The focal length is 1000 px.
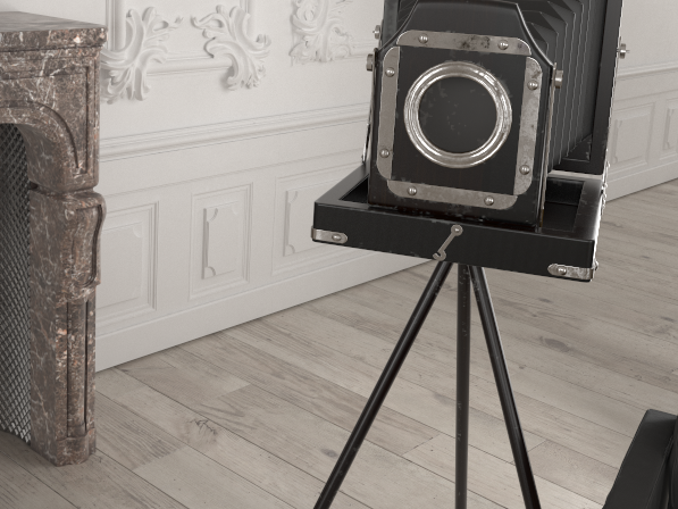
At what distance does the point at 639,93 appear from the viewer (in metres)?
6.16

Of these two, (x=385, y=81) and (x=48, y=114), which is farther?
(x=48, y=114)

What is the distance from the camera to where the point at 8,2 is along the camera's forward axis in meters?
2.85

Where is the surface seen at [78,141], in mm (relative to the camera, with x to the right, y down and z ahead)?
(-689, -297, 2611)

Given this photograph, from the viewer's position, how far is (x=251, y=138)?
3741 millimetres

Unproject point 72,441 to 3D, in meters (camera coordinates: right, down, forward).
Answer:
(-0.76, 0.53, 2.88)

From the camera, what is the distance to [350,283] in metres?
4.42

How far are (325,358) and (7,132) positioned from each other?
149 cm

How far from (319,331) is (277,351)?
0.27 metres

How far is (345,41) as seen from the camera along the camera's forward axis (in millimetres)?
3987

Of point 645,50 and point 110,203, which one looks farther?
point 645,50

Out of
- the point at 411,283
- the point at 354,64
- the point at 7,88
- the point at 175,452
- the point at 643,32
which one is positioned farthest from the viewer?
the point at 643,32

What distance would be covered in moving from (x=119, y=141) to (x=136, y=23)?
0.40 m

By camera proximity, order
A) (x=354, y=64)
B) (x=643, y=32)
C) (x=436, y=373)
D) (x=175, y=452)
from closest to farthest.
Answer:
(x=175, y=452), (x=436, y=373), (x=354, y=64), (x=643, y=32)

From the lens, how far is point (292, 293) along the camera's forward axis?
4.14 metres

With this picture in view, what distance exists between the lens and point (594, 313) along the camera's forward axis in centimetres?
436

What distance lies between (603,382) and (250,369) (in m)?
1.25

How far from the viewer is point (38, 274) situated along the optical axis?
277cm

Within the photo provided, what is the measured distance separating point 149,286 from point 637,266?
256 centimetres

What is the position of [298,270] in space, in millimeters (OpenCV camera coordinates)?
(-169, 66, 4152)

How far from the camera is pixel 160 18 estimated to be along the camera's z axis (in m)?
3.27

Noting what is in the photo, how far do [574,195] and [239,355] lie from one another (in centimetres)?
179

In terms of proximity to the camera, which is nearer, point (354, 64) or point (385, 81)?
point (385, 81)
